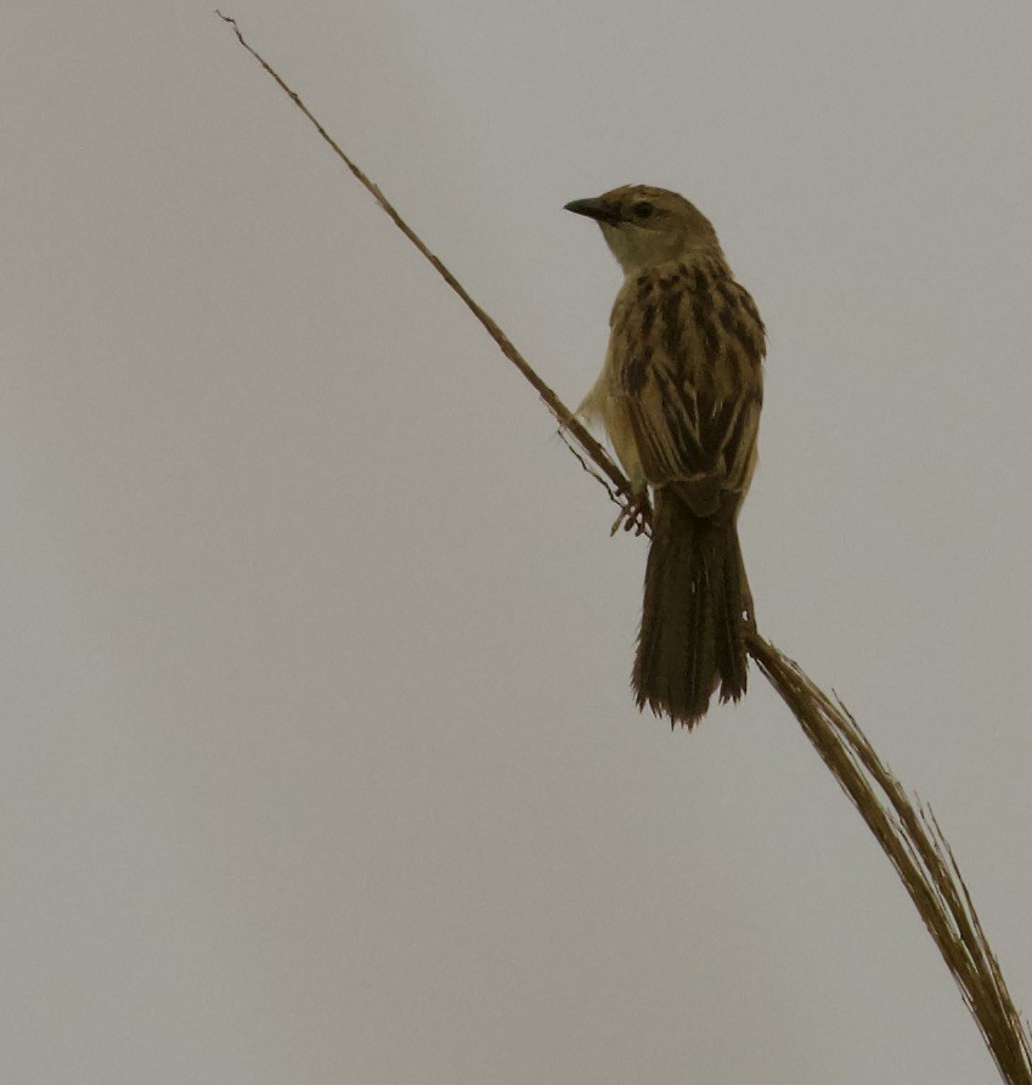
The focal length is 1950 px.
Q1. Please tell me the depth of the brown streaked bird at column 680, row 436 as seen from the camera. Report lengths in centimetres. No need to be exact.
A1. 55 centimetres

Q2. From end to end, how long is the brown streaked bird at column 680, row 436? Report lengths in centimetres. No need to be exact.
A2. 16 centimetres

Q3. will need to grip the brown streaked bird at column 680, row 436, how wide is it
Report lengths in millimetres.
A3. 42 millimetres

